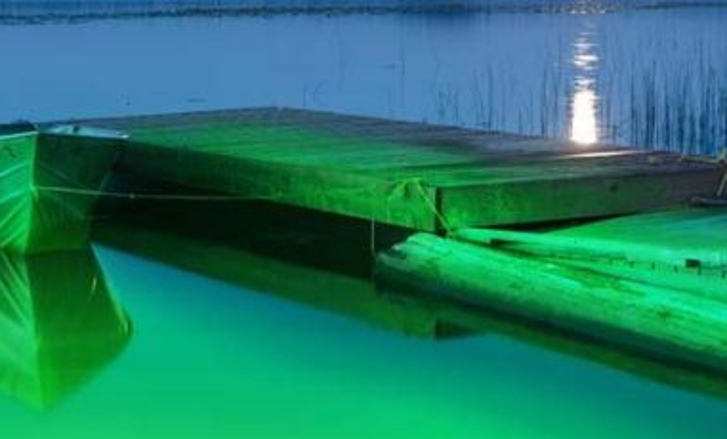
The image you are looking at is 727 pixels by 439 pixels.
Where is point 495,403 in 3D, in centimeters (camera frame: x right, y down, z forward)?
(57, 80, 647)

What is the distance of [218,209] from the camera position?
11.4 meters

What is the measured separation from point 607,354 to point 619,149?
110 inches

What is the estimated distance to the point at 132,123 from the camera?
41.5 feet

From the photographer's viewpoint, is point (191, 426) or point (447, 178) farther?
point (447, 178)

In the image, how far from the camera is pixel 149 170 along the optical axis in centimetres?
1089

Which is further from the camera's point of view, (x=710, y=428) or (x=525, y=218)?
(x=525, y=218)

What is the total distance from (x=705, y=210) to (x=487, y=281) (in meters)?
1.46

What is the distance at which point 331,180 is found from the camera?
8.72 m

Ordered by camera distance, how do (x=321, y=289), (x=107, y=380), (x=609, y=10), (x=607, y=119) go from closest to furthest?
(x=107, y=380)
(x=321, y=289)
(x=607, y=119)
(x=609, y=10)

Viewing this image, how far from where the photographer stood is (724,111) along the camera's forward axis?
1338 centimetres

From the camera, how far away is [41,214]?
9.34m

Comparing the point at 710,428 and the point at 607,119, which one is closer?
the point at 710,428

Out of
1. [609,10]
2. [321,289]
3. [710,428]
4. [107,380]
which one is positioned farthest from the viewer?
[609,10]

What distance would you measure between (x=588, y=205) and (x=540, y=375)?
1.67 metres

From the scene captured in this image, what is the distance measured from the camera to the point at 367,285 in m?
8.68

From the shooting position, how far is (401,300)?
8133 millimetres

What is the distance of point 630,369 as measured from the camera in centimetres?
668

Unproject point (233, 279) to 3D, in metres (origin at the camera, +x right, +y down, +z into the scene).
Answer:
(-0.81, 0.37, 9.13)

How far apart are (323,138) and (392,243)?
134cm

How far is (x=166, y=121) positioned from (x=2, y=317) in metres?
4.51

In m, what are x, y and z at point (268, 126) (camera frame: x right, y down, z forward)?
(-0.77, -0.74, 11.76)

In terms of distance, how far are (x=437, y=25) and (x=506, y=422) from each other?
93.4ft
